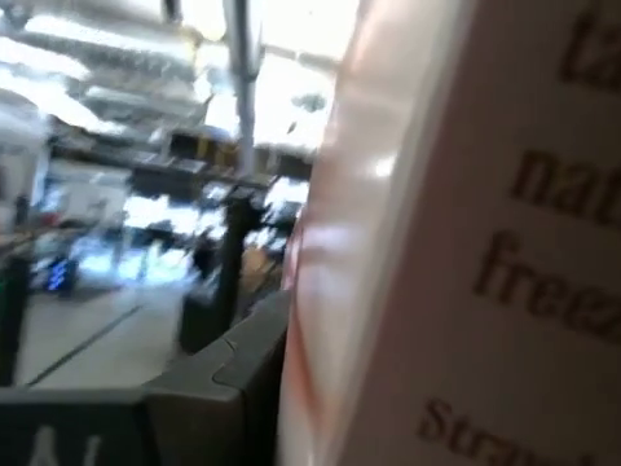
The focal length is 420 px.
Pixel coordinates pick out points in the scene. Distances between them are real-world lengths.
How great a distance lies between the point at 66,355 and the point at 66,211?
6.264 ft

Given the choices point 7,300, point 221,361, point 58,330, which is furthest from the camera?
point 58,330

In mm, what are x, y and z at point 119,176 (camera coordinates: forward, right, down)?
(4744, -2046, -607)

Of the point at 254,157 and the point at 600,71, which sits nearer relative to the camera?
the point at 600,71

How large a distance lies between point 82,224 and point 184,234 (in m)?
1.07

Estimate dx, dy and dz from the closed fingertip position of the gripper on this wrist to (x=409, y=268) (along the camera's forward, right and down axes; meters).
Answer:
(-0.063, -0.010, -0.016)

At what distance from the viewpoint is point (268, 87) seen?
4179 millimetres

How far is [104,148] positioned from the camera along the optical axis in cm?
471.9

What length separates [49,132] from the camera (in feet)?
15.27

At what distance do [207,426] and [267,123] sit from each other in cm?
448.1

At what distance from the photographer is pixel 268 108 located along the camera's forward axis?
170.35 inches

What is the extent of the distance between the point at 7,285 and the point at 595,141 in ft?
9.42

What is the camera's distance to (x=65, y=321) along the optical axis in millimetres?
4041

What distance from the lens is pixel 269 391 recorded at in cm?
6.7

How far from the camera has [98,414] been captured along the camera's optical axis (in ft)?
0.12

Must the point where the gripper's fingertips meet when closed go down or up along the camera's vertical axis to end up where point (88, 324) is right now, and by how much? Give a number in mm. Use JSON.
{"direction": "down", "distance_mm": 818}

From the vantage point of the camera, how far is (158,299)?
4832 millimetres

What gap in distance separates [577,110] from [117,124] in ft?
17.24

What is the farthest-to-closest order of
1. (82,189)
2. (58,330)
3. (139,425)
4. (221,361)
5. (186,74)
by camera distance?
(82,189)
(186,74)
(58,330)
(221,361)
(139,425)

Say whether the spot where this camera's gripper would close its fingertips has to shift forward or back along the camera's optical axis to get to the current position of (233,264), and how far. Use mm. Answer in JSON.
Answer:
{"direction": "forward", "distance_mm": 849}

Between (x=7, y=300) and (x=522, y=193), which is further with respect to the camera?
(x=7, y=300)

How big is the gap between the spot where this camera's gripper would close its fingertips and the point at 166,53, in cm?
447.6

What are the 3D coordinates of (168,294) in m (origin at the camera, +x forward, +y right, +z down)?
(4.926, -1.592, 0.700)

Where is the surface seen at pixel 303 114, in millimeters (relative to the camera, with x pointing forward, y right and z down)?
(4344, -62, -1214)

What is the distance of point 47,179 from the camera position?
4681 mm

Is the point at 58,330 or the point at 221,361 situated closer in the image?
the point at 221,361

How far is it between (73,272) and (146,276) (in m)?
0.75
